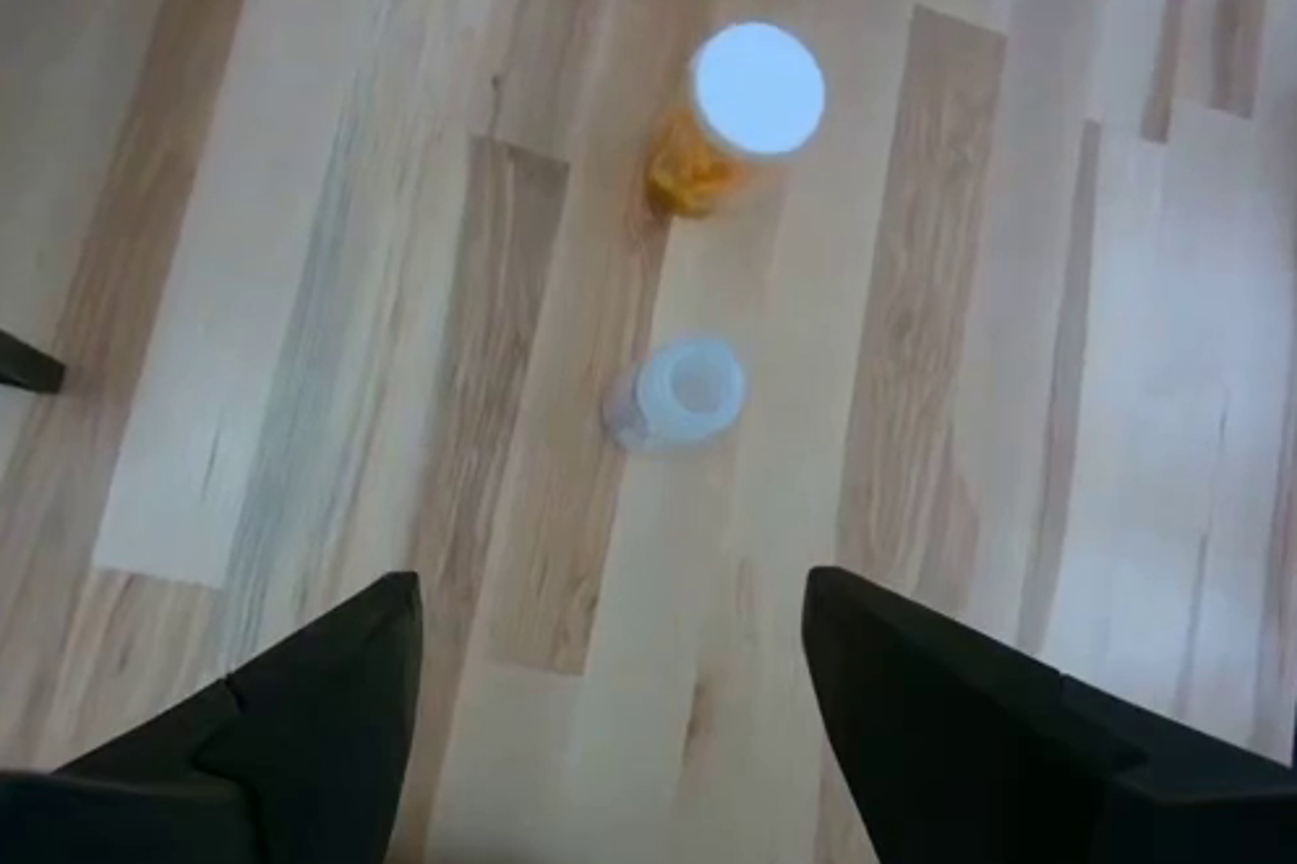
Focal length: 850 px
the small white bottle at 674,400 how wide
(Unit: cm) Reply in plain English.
Looks like 3.1 cm.
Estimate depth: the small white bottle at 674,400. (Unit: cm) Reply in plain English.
That's 26.4 cm.
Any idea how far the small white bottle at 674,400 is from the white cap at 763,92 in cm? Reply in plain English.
Estimated: 10.5 cm.
